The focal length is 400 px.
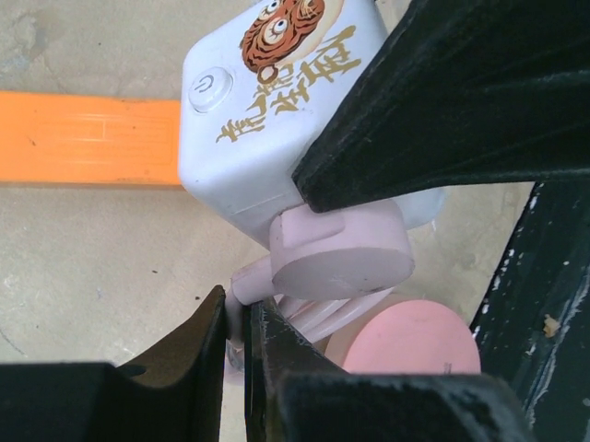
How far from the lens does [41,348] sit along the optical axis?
8.89 inches

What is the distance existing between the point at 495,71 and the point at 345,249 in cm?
4.8

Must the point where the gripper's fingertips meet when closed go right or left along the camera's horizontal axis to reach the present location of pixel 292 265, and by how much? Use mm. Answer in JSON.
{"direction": "right", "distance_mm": 19}

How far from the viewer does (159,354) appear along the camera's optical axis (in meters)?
0.08

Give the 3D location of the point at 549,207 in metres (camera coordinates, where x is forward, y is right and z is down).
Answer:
(0.317, 0.194, -0.010)

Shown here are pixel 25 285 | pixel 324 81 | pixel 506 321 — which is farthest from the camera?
pixel 506 321

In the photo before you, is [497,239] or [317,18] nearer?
[317,18]

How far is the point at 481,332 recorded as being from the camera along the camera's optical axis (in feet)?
0.97

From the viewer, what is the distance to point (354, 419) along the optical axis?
0.104ft

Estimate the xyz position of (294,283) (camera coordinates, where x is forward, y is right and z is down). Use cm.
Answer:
(10.7, 0.0, 1.7)

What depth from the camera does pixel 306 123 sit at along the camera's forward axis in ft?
0.27

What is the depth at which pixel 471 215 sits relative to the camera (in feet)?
0.99

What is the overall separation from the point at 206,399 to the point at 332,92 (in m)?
0.07

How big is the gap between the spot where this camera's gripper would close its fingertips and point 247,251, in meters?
0.12

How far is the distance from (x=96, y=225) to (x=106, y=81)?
0.305 ft

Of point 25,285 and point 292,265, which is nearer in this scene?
point 292,265

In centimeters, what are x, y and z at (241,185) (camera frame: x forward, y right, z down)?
(9.3, -1.3, -0.8)

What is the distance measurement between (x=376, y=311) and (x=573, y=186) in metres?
0.20

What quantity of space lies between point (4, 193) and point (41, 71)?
80 mm

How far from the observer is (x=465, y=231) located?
30.1cm

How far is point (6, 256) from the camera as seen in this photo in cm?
22.5

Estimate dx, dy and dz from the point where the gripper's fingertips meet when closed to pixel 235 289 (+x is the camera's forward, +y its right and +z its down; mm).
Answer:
(-27, 1, -5)

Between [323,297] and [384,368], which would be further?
[384,368]

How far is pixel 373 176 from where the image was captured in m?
0.08

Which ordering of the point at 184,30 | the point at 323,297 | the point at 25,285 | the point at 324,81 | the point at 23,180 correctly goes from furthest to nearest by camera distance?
1. the point at 184,30
2. the point at 25,285
3. the point at 23,180
4. the point at 323,297
5. the point at 324,81

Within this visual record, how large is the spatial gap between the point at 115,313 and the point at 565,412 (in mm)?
327

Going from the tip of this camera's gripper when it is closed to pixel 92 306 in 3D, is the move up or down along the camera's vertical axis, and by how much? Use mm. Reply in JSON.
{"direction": "down", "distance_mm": 27}
